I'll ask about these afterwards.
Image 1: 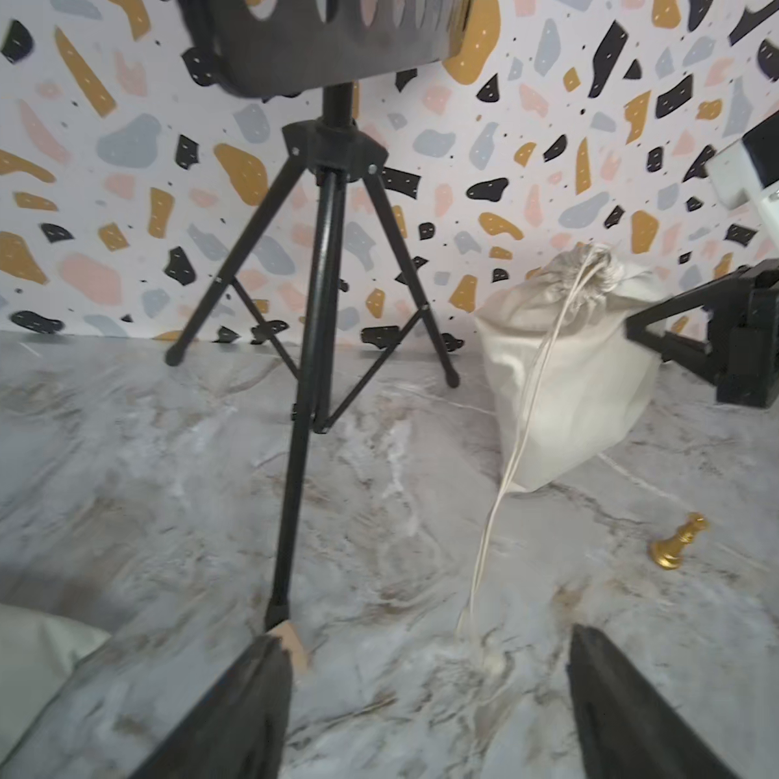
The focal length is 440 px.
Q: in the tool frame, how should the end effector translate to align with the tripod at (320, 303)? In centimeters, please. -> left: 7; up: 2
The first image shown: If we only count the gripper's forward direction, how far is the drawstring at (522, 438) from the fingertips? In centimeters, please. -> 28
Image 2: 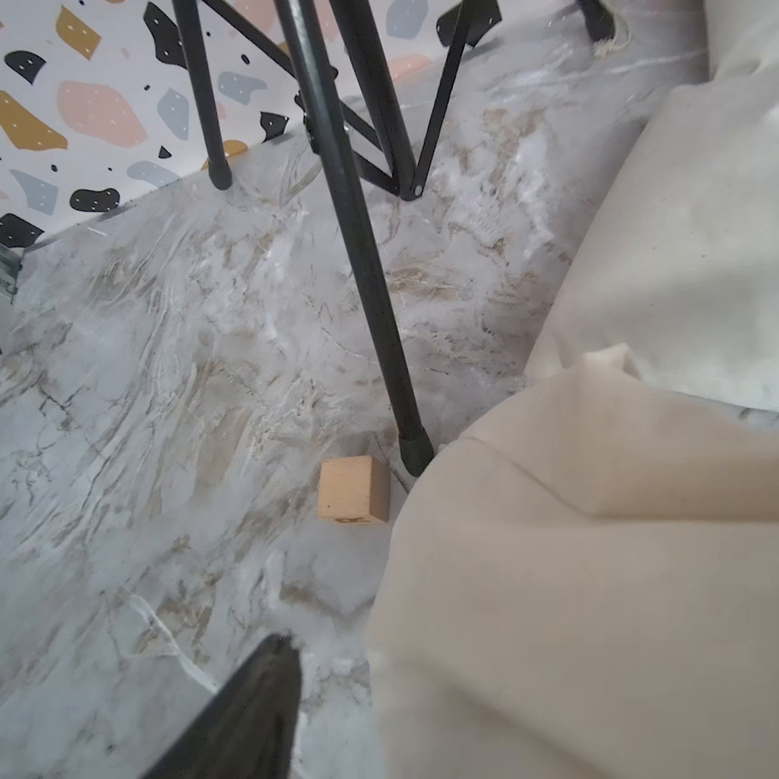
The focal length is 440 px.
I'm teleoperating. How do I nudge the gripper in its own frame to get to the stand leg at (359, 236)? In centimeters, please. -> left: 3; up: 7; forward: 12
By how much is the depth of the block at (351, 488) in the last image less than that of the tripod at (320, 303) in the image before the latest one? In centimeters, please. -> 5
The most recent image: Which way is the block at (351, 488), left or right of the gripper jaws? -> left
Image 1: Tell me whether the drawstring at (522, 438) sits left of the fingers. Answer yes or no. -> no
